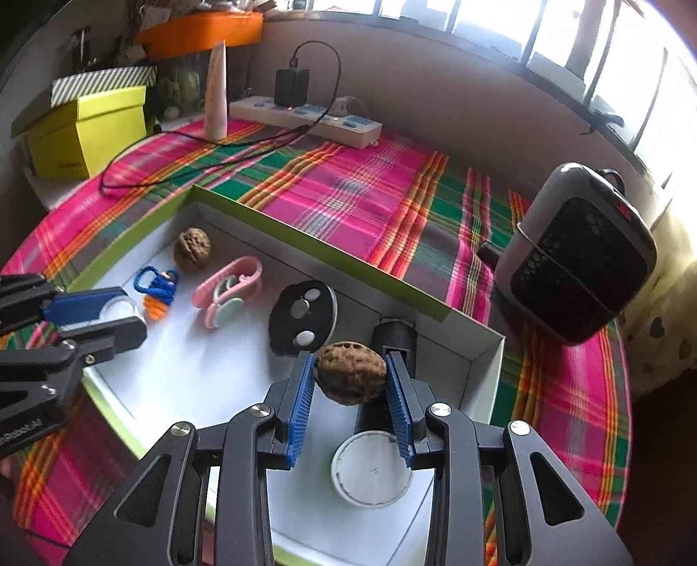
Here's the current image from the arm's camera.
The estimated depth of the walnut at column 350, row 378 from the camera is ten centimetres.
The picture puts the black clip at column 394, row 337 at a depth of fourteen centimetres.
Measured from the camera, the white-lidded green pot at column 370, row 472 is nine centimetres away.
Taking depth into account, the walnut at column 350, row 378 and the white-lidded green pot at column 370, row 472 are four centimetres apart.
